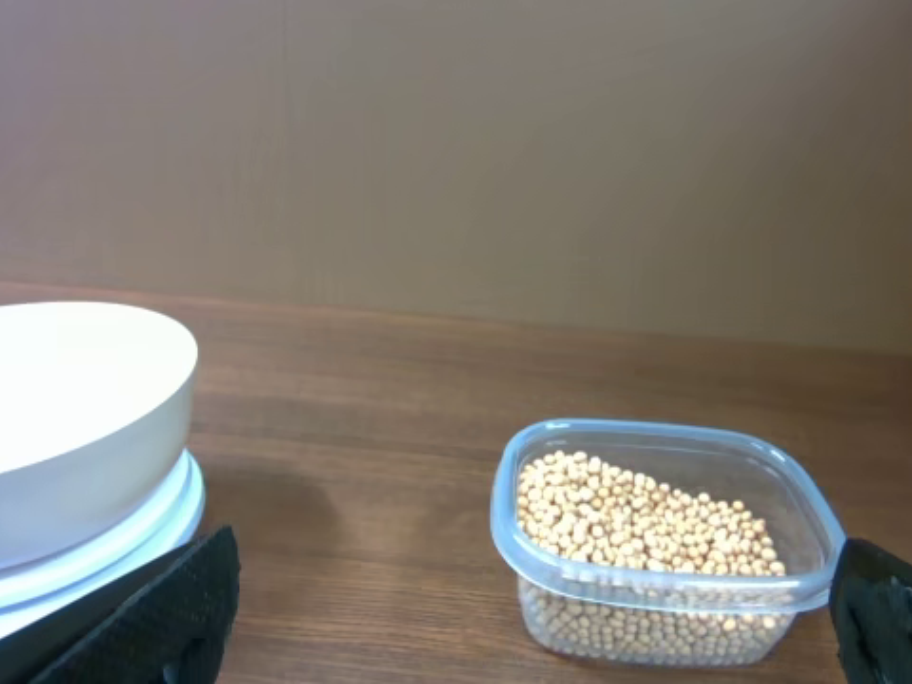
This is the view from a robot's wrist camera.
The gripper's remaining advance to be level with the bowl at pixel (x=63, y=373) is 237 millimetres.
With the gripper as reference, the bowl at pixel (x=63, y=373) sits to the left.
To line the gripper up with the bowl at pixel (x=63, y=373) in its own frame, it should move 273 millimetres to the left and 91 millimetres down.
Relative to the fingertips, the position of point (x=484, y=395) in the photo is higher.
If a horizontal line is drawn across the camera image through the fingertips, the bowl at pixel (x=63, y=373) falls above it.
